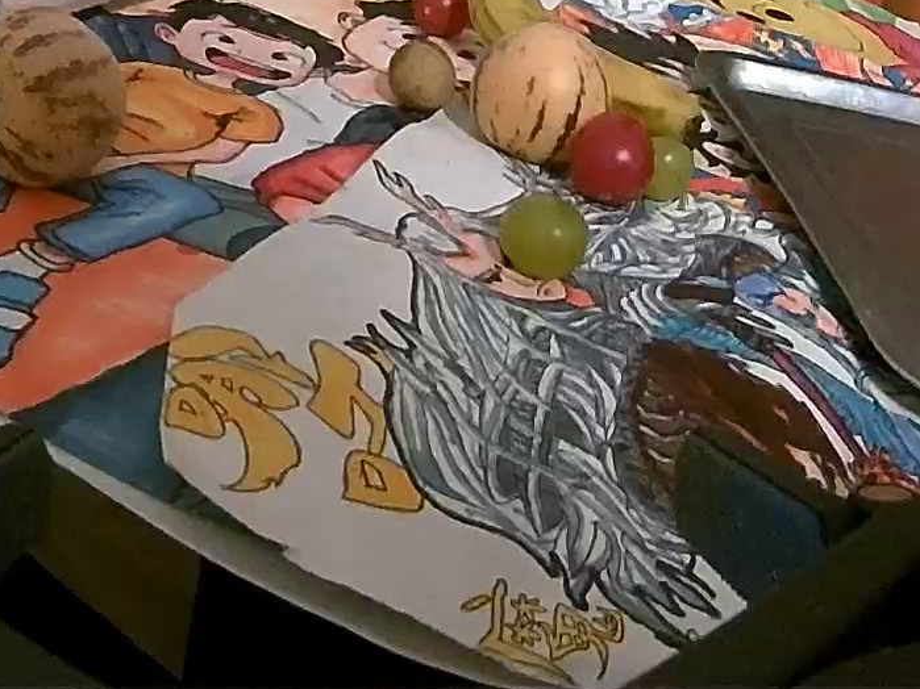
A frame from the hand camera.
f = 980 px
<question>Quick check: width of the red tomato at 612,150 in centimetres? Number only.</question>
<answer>3</answer>
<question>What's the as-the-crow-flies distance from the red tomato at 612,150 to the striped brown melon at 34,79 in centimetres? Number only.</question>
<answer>19</answer>
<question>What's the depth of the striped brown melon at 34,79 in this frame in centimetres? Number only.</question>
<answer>25</answer>
